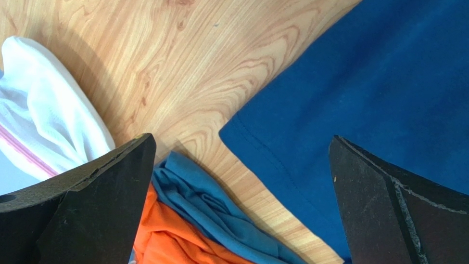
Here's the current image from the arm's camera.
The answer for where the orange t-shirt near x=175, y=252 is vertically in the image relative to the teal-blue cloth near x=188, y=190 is down.
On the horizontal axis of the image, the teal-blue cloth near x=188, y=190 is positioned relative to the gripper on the left.
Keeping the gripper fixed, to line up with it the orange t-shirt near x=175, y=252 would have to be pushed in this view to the right.
